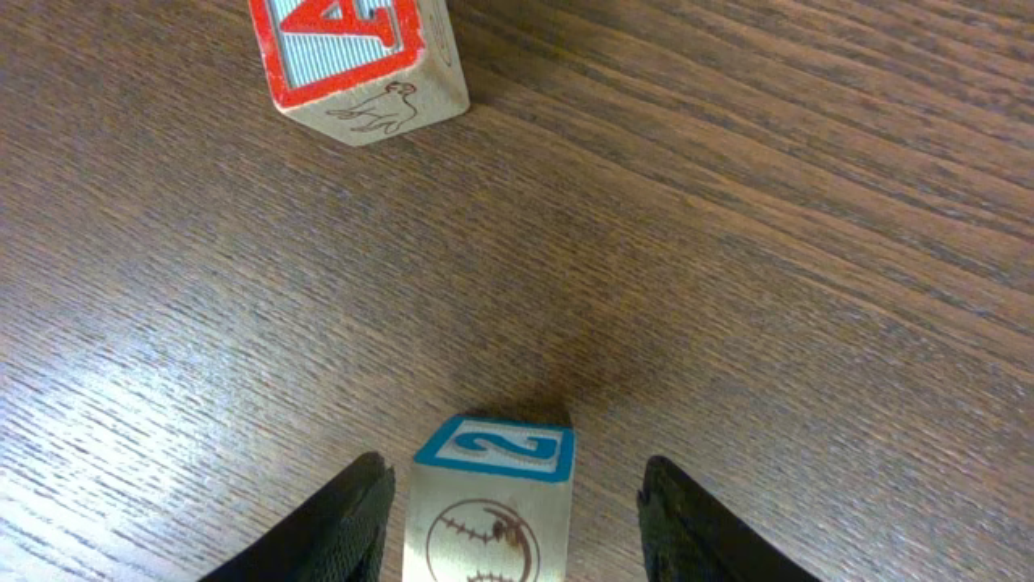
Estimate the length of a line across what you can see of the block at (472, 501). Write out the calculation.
Real size ≈ 2.8 cm
Edge pixels: (410, 497), (569, 508)
Size in the image = sqrt((569 - 410)^2 + (508 - 497)^2) = 159 px
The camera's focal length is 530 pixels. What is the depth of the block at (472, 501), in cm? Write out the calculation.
Distance from the camera = focal length * real size / size in the image = 530 * 2.8 / 159 = 9.3 cm
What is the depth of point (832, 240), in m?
0.11
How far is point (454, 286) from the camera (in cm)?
12.3
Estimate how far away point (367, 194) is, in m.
0.12
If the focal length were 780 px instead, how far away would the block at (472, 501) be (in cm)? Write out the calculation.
Distance from the camera = focal length * real size / size in the image = 780 * 2.8 / 159 = 13.7 cm
